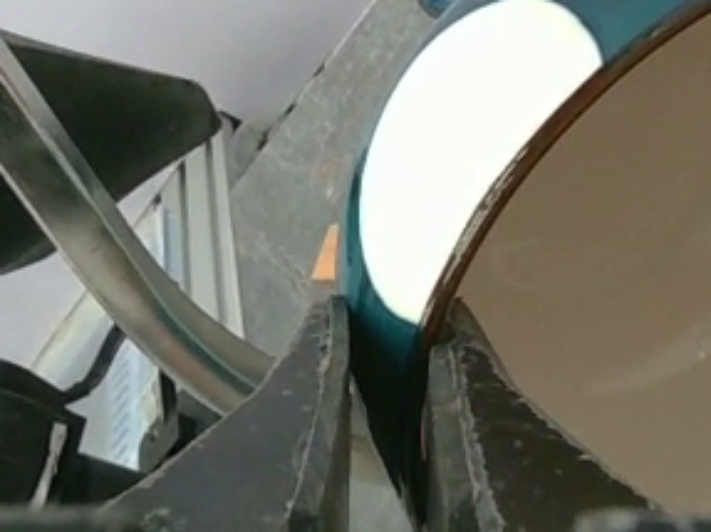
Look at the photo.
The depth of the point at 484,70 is 13 centimeters.
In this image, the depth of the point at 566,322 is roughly 18 centimeters.
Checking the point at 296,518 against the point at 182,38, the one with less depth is the point at 296,518.
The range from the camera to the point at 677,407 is 19 centimeters.
